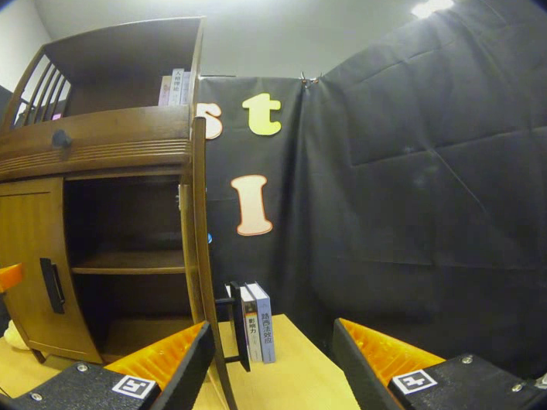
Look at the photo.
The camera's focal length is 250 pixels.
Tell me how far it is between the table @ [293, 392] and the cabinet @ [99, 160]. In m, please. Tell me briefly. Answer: 0.725m or so.
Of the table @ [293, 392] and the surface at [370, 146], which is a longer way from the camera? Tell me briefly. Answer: The surface at [370, 146] is more distant.
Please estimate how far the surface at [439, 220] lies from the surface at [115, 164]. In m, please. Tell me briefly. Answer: Roughly 0.734m.
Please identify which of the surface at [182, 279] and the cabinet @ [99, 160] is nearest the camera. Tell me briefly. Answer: That's the cabinet @ [99, 160].
